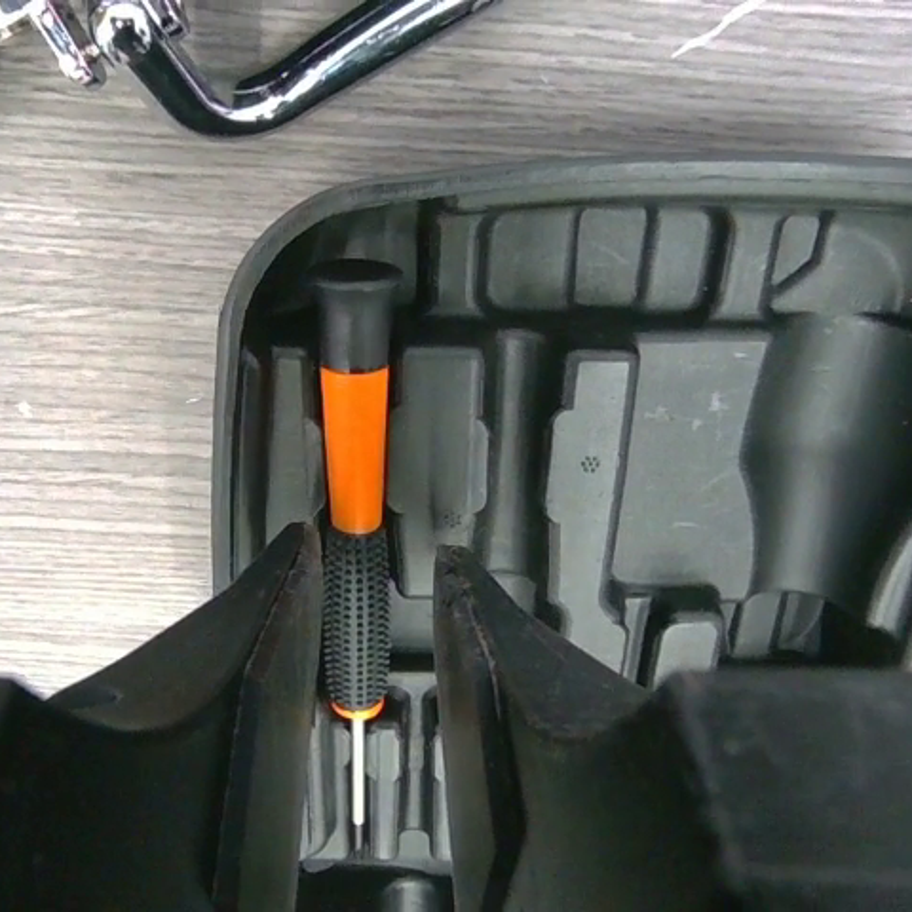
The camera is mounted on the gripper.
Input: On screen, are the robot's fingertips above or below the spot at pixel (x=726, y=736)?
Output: above
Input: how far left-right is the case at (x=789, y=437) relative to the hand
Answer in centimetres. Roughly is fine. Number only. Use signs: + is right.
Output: 8
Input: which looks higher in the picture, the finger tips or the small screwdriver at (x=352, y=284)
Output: the small screwdriver at (x=352, y=284)
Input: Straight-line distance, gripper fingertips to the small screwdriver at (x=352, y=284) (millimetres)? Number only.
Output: 50
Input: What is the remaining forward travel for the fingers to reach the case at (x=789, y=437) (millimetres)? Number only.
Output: 26
